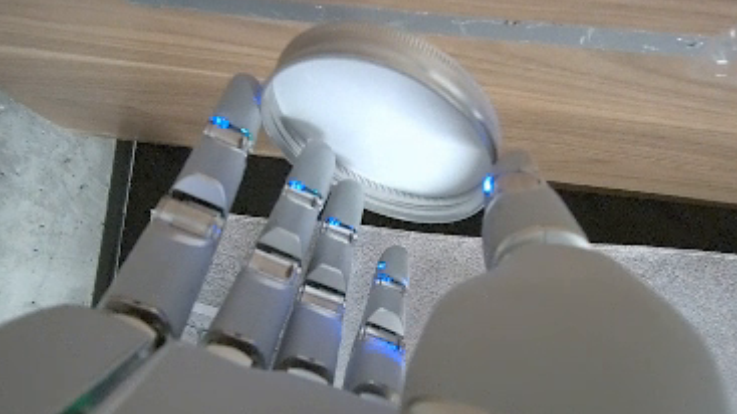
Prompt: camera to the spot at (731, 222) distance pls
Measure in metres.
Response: Around 0.477 m.

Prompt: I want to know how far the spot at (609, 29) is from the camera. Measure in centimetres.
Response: The spot at (609, 29) sits about 26.4 cm away.

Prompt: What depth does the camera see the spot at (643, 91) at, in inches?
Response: Maybe 12.4 in.

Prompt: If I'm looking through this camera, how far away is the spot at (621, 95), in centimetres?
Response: About 32.5 cm.

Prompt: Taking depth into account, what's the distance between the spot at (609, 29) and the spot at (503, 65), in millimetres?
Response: Best guess: 67 mm.

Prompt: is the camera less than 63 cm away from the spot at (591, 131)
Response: Yes.

